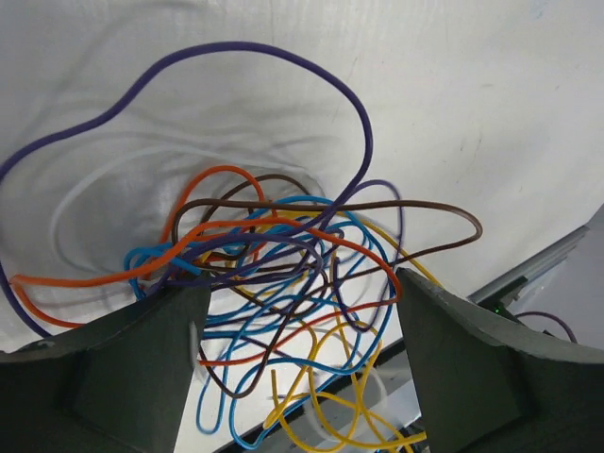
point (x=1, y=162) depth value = 8.6 centimeters.
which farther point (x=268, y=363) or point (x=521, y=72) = Point (x=268, y=363).
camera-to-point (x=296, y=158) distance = 13.8 centimeters.
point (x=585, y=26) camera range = 19.6 centimeters.
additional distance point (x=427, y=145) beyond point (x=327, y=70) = 6.1 centimeters.
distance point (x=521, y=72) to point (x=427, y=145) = 6.5 centimeters.
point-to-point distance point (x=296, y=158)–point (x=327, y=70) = 3.2 centimeters.
